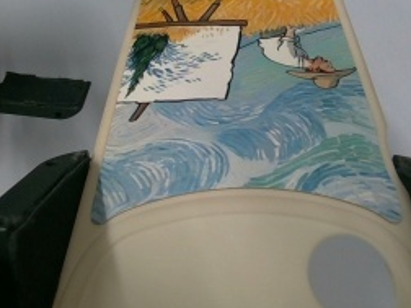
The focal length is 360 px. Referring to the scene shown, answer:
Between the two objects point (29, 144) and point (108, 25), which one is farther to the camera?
point (108, 25)

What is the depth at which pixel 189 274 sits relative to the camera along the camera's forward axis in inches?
2.81

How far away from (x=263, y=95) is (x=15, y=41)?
25.9 cm

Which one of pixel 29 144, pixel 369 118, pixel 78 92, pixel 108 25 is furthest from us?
pixel 108 25

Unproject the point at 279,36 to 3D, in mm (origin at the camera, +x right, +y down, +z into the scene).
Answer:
(21, -33, 100)

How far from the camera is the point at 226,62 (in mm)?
97

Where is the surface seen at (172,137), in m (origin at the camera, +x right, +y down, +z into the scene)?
(-0.008, -0.004, 0.087)

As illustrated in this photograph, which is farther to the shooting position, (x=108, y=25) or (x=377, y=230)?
(x=108, y=25)

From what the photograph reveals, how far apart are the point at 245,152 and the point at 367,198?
0.028 meters

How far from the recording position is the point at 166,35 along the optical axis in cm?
11.0

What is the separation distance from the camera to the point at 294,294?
0.068 meters

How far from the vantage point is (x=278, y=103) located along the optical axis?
8.8cm

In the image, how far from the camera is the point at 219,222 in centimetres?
7.6

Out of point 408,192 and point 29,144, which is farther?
point 29,144

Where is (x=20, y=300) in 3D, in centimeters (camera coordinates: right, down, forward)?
(-3.3, 2.6, 6.3)

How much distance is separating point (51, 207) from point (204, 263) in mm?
33

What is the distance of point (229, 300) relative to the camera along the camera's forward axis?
0.224ft

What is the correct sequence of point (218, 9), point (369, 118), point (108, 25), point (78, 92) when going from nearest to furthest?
point (369, 118), point (218, 9), point (78, 92), point (108, 25)

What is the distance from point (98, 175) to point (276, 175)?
0.139 ft

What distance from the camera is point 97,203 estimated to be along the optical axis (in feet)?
0.271

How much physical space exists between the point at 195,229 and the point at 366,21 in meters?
0.225

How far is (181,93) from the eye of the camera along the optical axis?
93 mm

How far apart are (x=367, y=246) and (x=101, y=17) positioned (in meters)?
0.266
